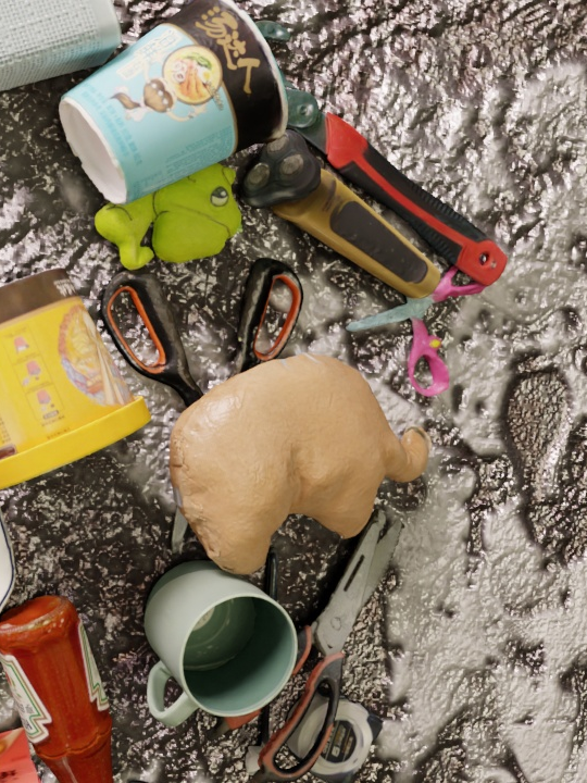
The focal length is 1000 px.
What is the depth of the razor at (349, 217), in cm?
72.6
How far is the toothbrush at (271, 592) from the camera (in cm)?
76.5
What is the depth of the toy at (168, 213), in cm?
70.2
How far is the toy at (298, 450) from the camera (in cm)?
71.7
